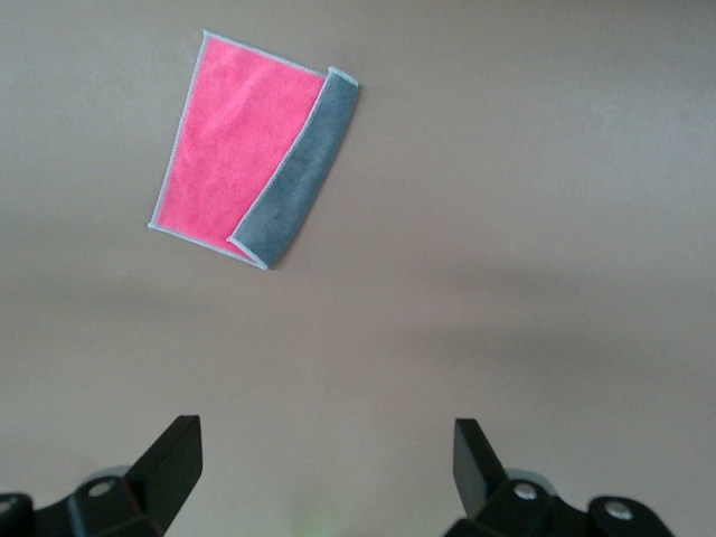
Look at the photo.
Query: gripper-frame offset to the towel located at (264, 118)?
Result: Left by 10.0 cm, up by 19.8 cm, forward by 37.3 cm
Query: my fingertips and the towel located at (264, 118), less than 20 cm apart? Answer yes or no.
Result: No
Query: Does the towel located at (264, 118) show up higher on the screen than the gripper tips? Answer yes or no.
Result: Yes
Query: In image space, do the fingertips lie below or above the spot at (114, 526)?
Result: Above
